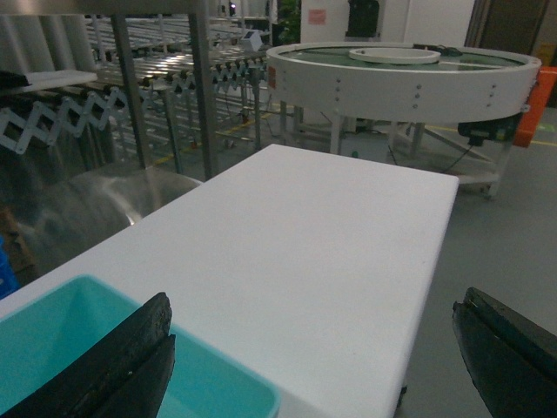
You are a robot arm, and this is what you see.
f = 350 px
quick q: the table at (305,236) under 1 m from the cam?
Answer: Yes
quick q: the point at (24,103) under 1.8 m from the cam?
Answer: Yes
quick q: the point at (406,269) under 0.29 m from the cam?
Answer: No
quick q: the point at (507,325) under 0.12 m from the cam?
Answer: Yes
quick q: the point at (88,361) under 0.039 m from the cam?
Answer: No
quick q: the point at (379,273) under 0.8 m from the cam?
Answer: Yes
